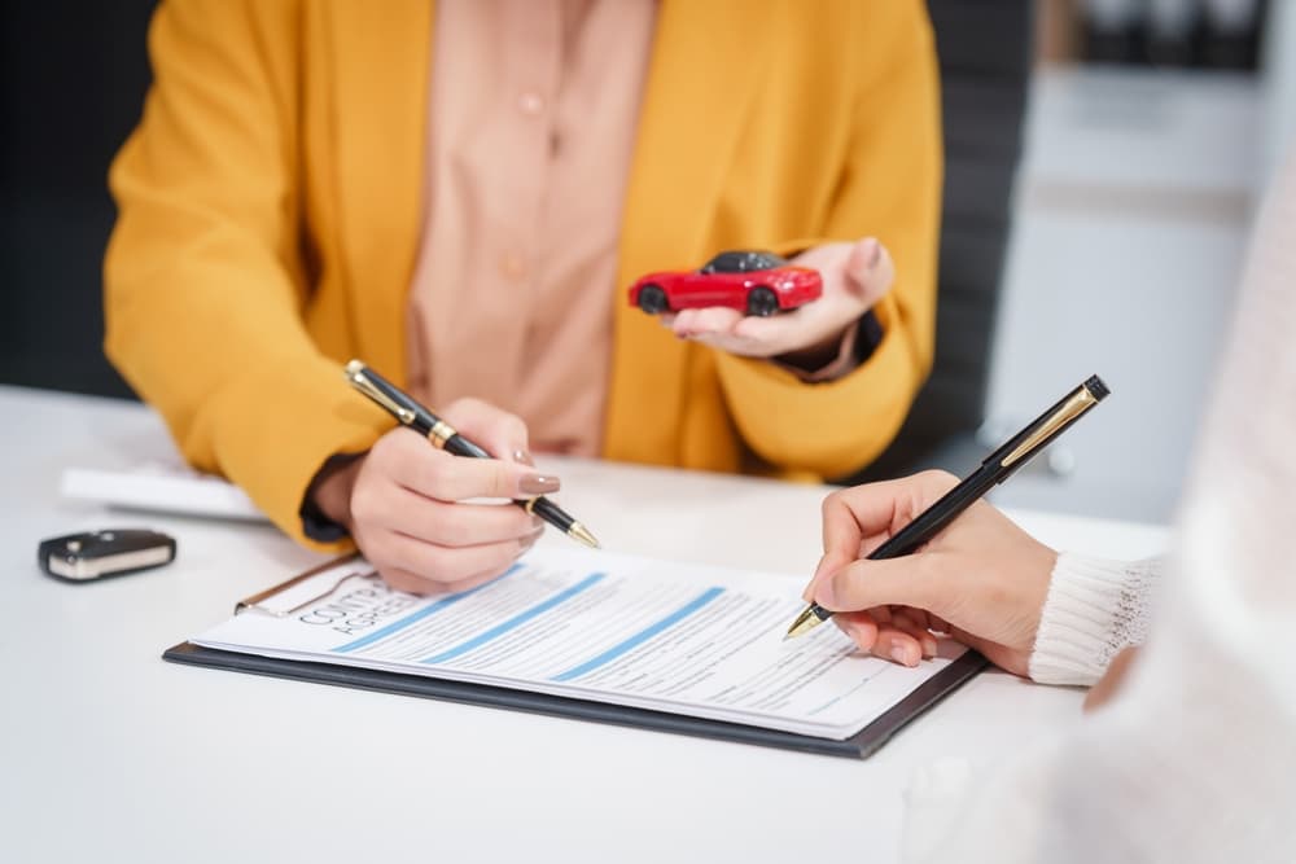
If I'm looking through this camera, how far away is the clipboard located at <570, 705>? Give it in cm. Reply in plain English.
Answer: Close to 83.3 cm.
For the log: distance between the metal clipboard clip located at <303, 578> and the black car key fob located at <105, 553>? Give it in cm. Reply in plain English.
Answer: Around 9.3 cm, point to point.
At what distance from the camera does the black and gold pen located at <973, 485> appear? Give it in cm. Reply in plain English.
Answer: Somewhere near 86.2 cm.
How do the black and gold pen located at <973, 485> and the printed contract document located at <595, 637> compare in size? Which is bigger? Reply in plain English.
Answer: That would be the printed contract document.
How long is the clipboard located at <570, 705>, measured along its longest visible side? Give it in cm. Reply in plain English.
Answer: Roughly 32.4 cm at its longest.
